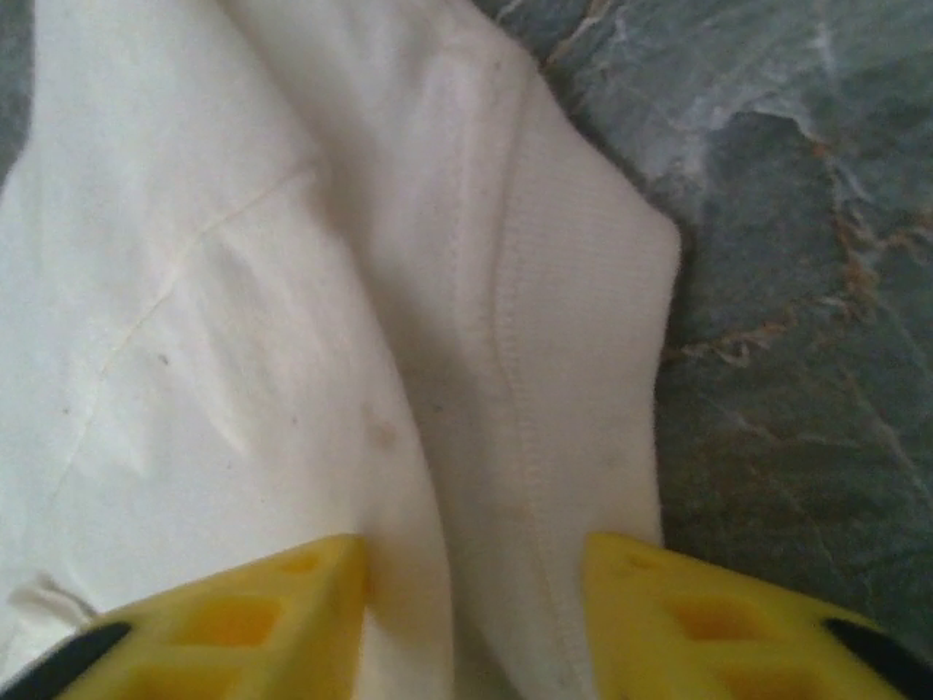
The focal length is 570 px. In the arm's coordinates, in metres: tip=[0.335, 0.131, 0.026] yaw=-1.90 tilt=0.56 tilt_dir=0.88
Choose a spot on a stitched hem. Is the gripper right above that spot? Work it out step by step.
Stitched hem: pixel (510, 365)
Going straight down, the gripper lands at: (474, 559)
Error right in the image: about 0.005 m
Error up in the image: about 0.034 m
Image right, in the arm's axes = (cos(yaw), sin(yaw)) = (cos(-1.90), sin(-1.90)) = (-0.323, -0.946)
Image up, in the arm's axes = (-sin(yaw), cos(yaw)) = (0.946, -0.323)
Move = error right * image right + error up * image up = 0.005 * (-0.323, -0.946) + 0.034 * (0.946, -0.323) = (0.031, -0.016) m
Target = tip + move = (0.335, 0.131) + (0.031, -0.016) = (0.366, 0.115) m
Length of the move = sqrt(0.031^2 + (-0.016)^2) = 0.035 m
Lined up (within 0.02 m)? 0.035 >= 0.02, so no
